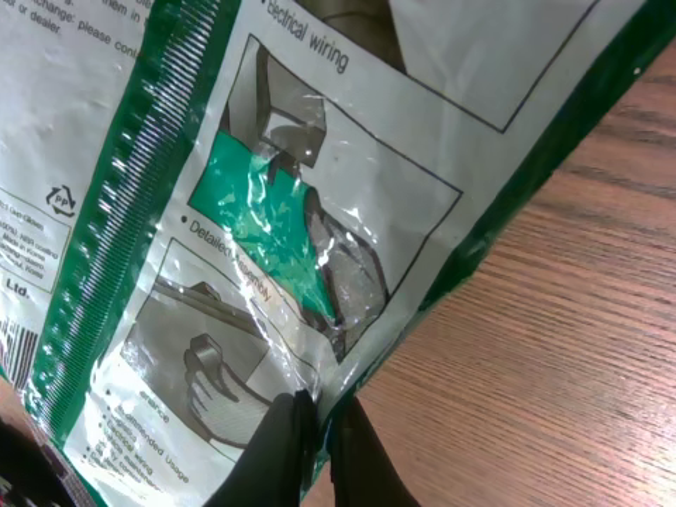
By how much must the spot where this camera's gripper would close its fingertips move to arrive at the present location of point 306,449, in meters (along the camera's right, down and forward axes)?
(0.000, 0.002, -0.011)

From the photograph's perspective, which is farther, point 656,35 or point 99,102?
point 99,102

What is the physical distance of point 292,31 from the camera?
0.332ft

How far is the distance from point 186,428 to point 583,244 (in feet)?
0.388

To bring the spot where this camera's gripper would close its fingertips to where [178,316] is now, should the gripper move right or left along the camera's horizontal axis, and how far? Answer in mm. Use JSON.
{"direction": "left", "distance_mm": 41}

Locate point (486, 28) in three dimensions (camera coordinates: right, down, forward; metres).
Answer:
(0.030, -0.046, 0.094)

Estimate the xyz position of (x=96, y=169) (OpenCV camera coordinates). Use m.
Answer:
(-0.067, -0.023, 0.123)

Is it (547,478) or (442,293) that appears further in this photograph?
(547,478)

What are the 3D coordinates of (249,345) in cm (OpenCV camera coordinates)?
(-2.4, 2.5, 12.3)

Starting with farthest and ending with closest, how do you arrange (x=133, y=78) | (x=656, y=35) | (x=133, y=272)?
(x=133, y=272)
(x=133, y=78)
(x=656, y=35)

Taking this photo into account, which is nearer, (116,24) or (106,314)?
(116,24)

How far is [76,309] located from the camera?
5.51 inches

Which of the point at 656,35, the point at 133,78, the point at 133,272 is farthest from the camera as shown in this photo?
the point at 133,272

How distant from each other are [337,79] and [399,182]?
0.090ft

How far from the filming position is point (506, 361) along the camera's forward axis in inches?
5.22

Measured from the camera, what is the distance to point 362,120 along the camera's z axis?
0.105m

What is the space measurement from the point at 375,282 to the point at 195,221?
52mm

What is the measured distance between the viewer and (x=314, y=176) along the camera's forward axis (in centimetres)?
11.2

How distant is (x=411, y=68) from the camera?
0.100 meters

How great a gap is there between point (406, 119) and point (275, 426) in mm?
70

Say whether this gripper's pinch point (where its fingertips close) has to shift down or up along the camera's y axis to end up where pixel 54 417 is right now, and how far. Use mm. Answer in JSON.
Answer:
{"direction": "down", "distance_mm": 22}

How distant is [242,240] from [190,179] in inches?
0.84

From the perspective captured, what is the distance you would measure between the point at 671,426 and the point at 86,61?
174mm

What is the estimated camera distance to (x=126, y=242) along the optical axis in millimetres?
131

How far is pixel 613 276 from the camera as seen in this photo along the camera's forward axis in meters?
0.111

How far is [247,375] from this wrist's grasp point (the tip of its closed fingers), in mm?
34

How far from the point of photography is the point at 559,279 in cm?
11.7
